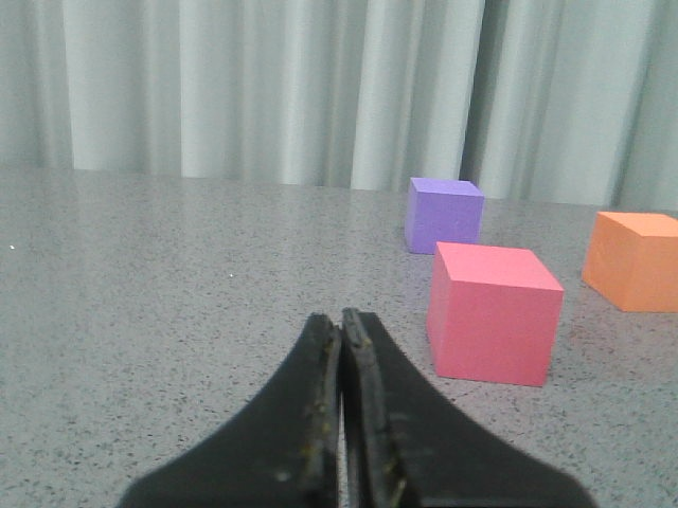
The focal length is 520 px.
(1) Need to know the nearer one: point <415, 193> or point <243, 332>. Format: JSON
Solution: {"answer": "point <243, 332>"}
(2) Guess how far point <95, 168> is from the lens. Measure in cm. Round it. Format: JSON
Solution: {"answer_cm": 71}
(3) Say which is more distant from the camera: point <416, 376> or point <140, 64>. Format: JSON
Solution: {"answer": "point <140, 64>"}
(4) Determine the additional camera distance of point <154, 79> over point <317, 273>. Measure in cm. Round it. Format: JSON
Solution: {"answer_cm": 28}
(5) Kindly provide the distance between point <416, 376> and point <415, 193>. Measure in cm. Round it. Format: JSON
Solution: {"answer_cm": 40}
